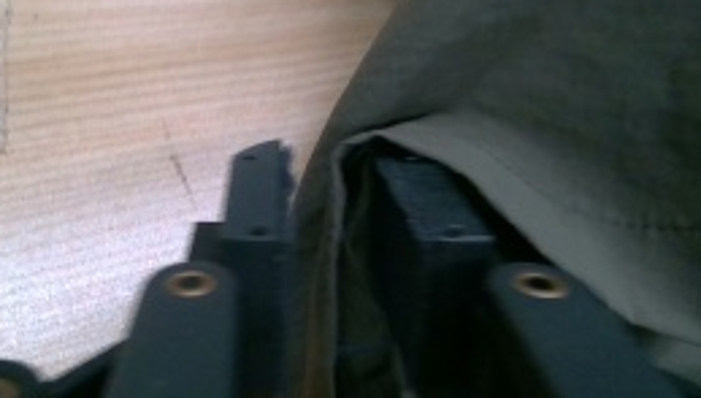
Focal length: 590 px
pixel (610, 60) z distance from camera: 11 cm
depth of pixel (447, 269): 8 cm
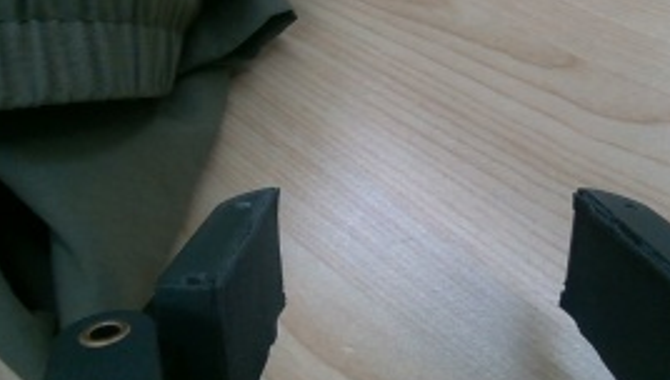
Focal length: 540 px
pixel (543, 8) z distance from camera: 17 cm
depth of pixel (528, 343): 13 cm
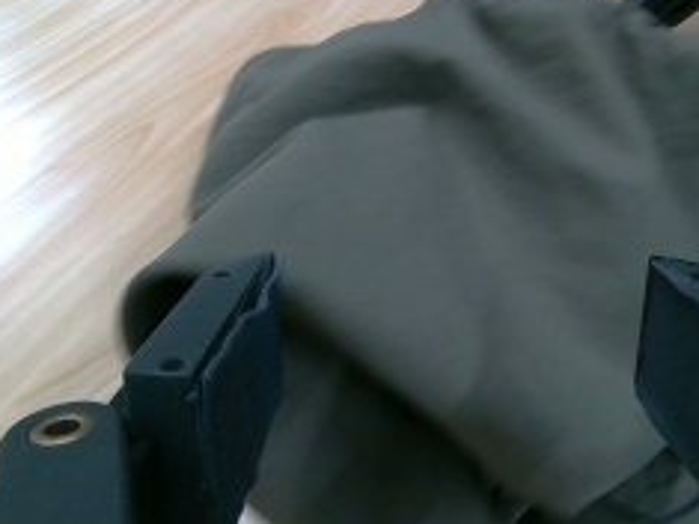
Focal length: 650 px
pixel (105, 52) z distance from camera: 34 cm
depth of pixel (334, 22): 36 cm
